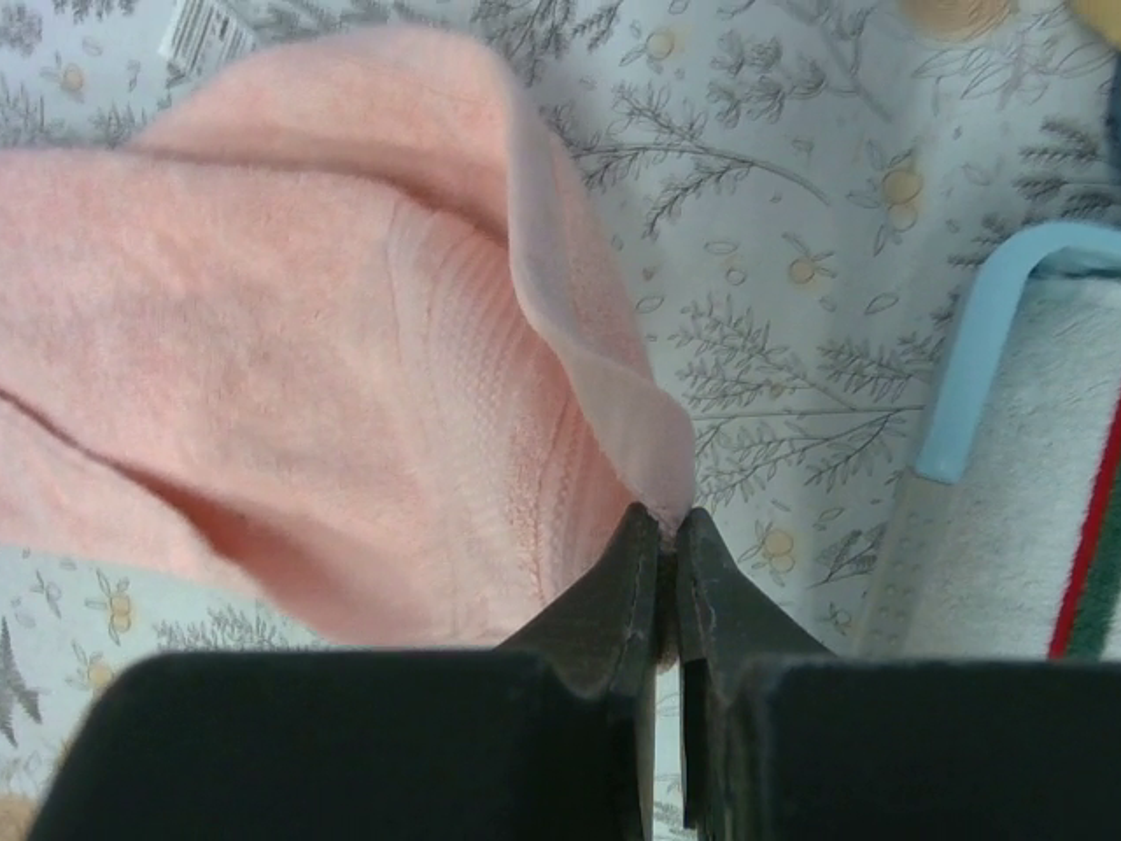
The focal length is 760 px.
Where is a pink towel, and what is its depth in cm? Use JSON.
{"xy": [293, 393], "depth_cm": 27.3}
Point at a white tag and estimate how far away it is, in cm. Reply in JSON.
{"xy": [211, 35], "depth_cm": 27.5}
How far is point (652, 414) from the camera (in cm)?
15.6
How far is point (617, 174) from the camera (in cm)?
26.4
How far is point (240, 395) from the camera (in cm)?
27.6
